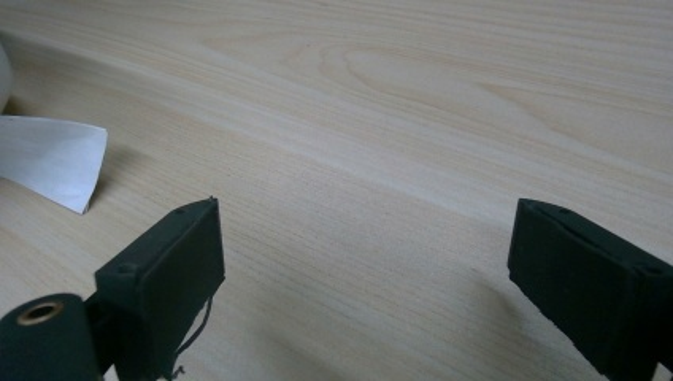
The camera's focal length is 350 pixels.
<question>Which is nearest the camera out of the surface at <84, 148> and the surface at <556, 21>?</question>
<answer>surface at <84, 148></answer>
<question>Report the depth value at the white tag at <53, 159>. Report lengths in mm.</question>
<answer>147</answer>
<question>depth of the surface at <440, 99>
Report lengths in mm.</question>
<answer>156</answer>
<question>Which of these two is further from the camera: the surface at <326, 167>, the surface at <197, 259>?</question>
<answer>surface at <326, 167></answer>
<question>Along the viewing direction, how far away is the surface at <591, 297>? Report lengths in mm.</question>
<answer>68</answer>
